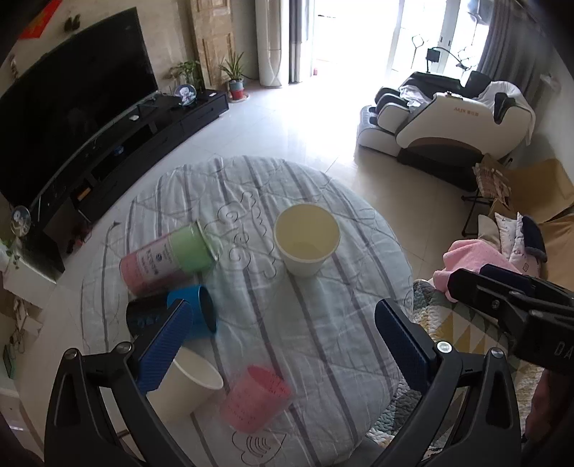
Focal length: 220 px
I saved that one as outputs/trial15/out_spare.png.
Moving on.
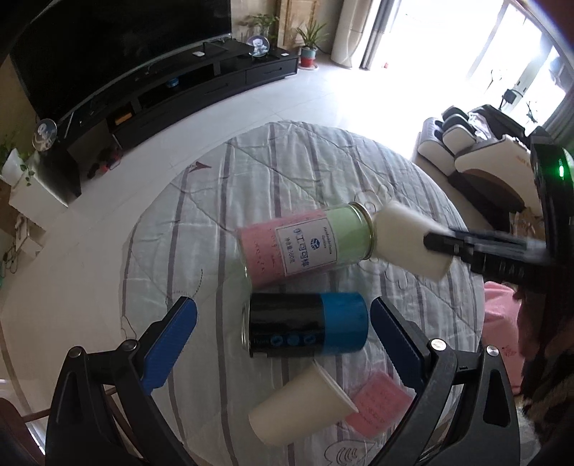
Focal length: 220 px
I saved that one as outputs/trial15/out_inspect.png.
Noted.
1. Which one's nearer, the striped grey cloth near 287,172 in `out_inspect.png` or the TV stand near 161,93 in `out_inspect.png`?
The striped grey cloth
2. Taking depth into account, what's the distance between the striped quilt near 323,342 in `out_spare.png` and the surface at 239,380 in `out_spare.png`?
11.6 cm
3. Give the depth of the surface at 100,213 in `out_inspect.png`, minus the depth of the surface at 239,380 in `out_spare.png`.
79.5 cm
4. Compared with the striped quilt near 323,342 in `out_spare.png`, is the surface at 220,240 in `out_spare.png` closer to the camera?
No
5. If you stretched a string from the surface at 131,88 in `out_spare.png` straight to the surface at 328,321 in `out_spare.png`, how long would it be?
184.6 cm
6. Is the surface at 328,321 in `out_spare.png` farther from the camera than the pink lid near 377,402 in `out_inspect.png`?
Yes
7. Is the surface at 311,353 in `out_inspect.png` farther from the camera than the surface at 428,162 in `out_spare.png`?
No
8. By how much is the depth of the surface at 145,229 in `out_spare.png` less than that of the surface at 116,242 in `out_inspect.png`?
60.1 cm
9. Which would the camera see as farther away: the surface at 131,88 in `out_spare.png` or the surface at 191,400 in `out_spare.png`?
The surface at 131,88 in `out_spare.png`
